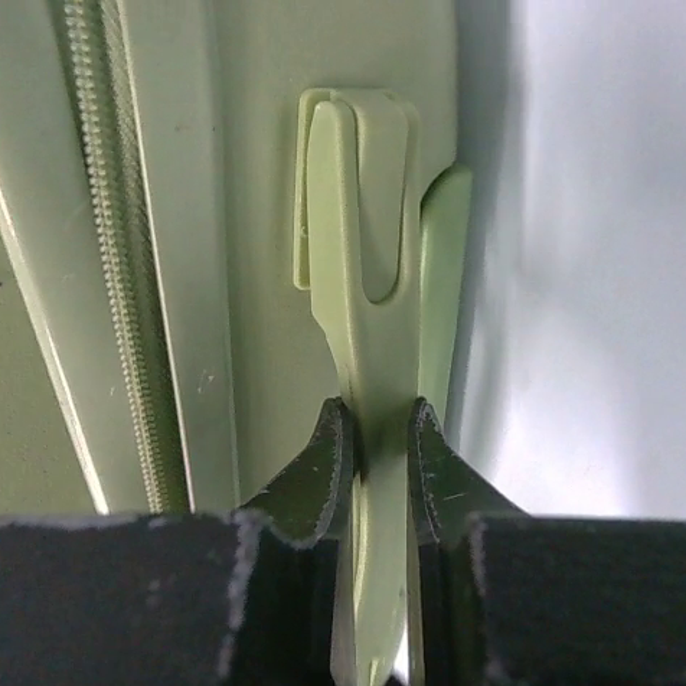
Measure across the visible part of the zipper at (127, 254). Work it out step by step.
True size ≈ 1.3 cm
Endpoints: (102, 259), (153, 250)
Size in pixels = √((153 - 102)² + (259 - 250)²) = 52 px
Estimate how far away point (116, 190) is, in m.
0.127
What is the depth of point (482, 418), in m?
0.220
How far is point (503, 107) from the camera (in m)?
0.159
